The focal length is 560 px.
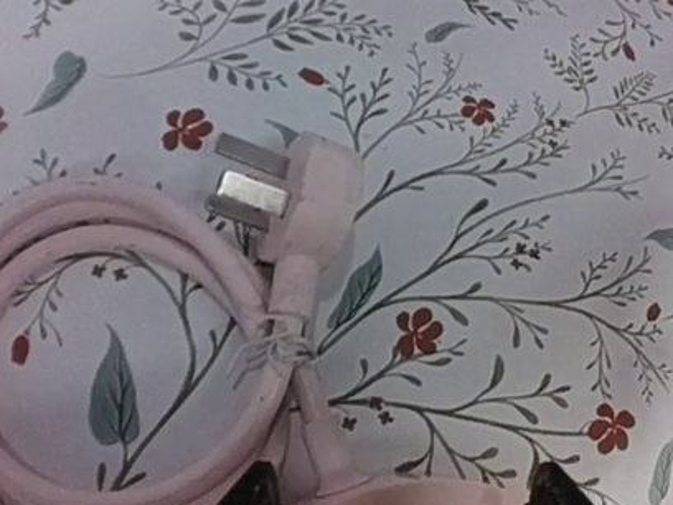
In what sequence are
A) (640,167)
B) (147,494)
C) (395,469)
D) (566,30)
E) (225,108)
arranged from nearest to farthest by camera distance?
(147,494), (395,469), (225,108), (640,167), (566,30)

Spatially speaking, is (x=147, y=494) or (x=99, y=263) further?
(x=99, y=263)

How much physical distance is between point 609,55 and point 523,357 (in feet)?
0.503

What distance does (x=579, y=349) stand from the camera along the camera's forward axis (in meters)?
0.172

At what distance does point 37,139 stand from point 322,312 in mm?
106

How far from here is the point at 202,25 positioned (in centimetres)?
18.9

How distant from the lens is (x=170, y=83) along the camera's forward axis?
178 millimetres

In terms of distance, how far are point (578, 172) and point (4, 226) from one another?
198 millimetres

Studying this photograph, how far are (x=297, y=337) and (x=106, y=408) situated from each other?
5.8cm

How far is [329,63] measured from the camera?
0.633 feet

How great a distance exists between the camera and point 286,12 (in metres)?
0.198

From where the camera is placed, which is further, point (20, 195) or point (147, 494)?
point (20, 195)

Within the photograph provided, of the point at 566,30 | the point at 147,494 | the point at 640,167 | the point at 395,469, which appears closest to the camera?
the point at 147,494

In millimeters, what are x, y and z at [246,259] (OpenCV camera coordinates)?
(-24, 2, 149)

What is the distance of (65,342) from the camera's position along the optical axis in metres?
0.144

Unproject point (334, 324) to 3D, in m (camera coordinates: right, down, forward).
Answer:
(-0.001, 0.021, 0.161)

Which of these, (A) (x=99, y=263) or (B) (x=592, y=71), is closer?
(A) (x=99, y=263)

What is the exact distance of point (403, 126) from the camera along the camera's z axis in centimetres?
18.9

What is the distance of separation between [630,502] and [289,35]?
202 millimetres

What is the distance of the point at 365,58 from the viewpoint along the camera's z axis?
0.197m

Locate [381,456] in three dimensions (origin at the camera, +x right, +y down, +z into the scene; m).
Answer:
(0.012, 0.057, 0.150)

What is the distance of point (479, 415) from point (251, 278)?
77 mm

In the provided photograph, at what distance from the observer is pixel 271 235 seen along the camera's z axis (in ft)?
0.471
